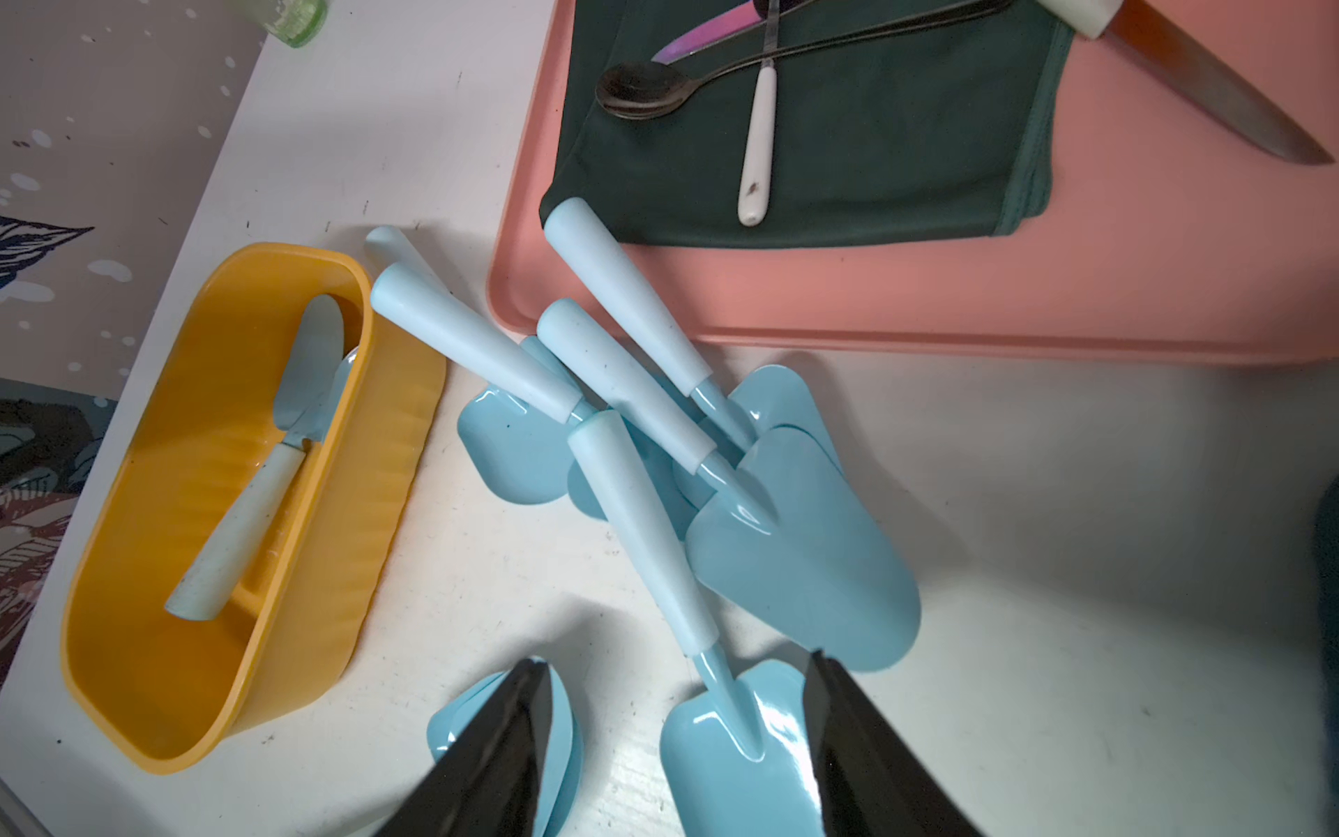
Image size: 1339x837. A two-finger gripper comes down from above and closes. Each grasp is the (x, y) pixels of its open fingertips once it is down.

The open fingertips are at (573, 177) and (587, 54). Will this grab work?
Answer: No

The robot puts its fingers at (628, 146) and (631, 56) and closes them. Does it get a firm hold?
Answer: Yes

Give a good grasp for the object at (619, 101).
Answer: [[634, 155], [637, 44]]

